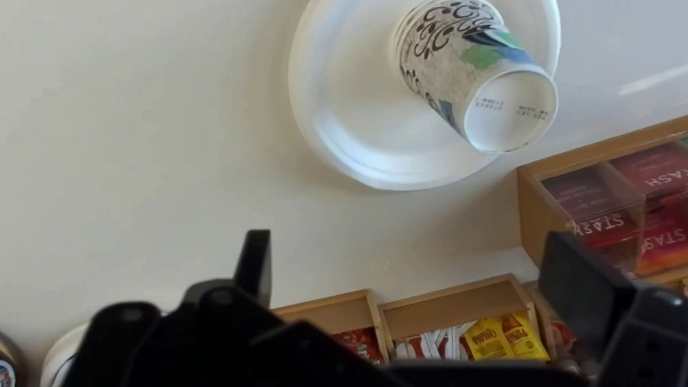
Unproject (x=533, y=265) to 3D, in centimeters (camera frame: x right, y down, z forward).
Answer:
(21.7, 8.3, 59.8)

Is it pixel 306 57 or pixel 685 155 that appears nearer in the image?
pixel 306 57

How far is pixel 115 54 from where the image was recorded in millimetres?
388

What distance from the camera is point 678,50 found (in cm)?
46.4

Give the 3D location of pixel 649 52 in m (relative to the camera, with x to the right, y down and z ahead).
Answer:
(0.266, -0.124, 0.461)

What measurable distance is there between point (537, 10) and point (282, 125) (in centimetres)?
22.6

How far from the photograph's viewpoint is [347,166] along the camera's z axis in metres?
0.458

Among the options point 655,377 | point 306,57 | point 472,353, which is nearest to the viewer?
point 655,377

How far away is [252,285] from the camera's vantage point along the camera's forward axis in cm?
12.4

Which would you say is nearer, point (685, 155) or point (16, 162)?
point (16, 162)

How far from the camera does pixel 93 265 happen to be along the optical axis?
0.499 metres

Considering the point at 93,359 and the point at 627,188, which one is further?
the point at 627,188

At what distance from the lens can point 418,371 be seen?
0.312 feet

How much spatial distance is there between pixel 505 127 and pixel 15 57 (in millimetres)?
367

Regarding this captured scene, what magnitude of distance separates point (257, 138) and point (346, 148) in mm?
81

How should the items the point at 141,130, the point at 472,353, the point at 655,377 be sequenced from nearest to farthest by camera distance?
the point at 655,377
the point at 141,130
the point at 472,353

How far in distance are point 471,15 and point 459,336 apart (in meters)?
0.344

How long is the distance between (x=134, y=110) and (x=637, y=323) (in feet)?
1.323

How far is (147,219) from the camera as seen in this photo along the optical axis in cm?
48.0

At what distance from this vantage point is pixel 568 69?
0.459 m

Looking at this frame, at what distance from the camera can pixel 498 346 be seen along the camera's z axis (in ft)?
1.816

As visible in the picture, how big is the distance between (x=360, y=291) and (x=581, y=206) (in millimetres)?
246

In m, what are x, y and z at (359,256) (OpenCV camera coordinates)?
(0.016, 0.069, 0.550)
